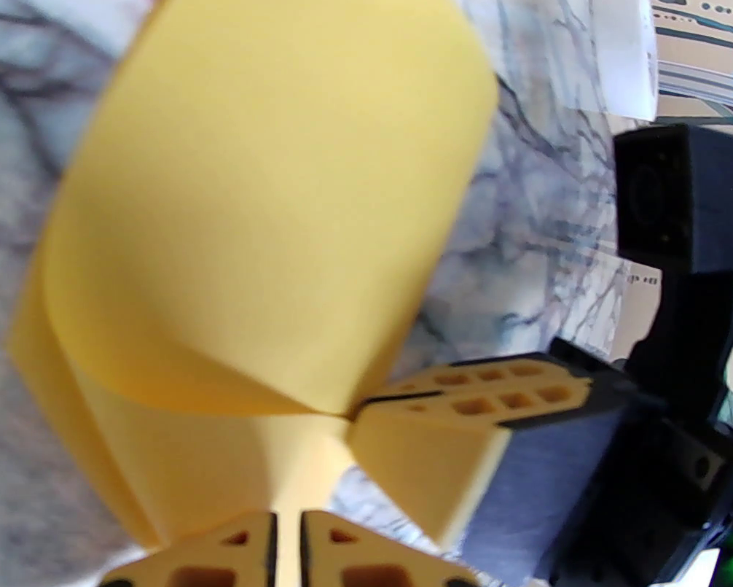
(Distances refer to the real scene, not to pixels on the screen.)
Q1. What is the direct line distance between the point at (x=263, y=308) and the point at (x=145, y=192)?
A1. 1.3 inches

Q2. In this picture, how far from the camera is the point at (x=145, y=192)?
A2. 2.6 inches

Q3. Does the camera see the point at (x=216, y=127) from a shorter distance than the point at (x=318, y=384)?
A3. yes

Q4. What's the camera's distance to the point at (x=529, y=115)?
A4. 6.9 inches

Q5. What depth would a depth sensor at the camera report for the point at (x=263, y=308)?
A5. 3.6 inches

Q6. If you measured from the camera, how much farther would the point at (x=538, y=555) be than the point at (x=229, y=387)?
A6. 0.9 inches

